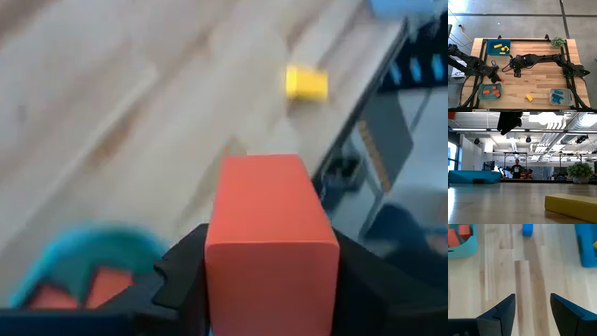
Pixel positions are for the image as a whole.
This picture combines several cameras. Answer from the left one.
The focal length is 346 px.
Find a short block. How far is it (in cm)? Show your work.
Pixel: (269, 247)
Edges: (204, 247), (338, 247)
Size in pixels = 338 - 204 = 134 px
Physical size ≈ 3.0 cm
Distance from the camera = focal length × physical size / size in pixels = 346 × 3.0 / 134 = 7.7 cm
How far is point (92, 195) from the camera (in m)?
0.274
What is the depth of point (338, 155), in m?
0.452
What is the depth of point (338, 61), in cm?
45.8
